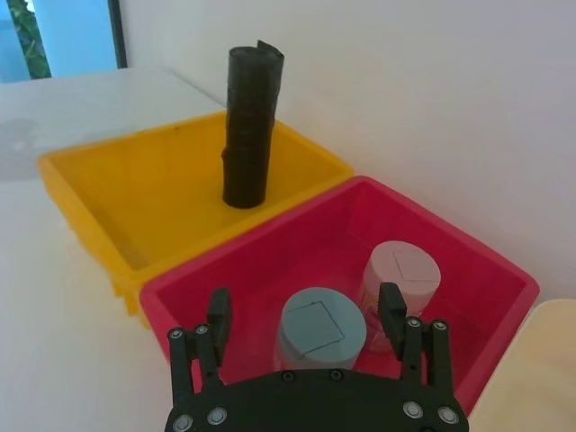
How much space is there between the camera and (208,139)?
38.9cm

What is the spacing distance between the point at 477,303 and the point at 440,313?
2.9 centimetres

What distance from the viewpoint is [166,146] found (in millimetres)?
364

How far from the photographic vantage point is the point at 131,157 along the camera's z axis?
34.7cm

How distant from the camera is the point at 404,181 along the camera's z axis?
35.7cm

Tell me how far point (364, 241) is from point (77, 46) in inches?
45.57

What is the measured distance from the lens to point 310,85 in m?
0.412

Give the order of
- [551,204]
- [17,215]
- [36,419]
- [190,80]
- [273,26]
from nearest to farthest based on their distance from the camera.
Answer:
[36,419] < [551,204] < [17,215] < [273,26] < [190,80]

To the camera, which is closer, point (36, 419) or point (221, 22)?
point (36, 419)

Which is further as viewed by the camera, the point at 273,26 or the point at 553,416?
the point at 273,26

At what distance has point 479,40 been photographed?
0.264m

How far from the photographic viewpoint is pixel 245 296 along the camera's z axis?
0.277 m

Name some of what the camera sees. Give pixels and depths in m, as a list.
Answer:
- blue-lidded jar (319, 328): 0.174 m

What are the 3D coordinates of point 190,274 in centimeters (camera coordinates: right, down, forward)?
(-5.9, 3.7, 22.3)

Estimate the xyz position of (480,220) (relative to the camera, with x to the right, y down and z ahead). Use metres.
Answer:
(0.171, 0.003, 0.309)

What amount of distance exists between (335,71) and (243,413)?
0.357 metres

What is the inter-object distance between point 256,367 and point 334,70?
0.996 feet

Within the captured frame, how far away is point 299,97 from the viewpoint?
0.433 metres
